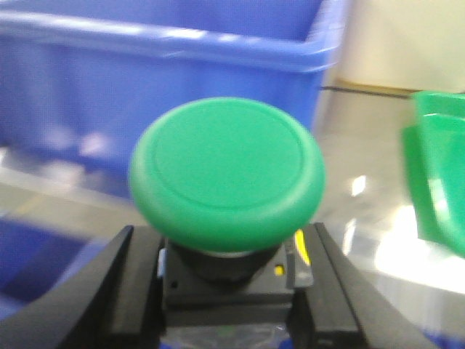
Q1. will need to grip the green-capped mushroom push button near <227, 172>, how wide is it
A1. 4.3 cm

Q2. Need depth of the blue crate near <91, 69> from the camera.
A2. 32.4 cm

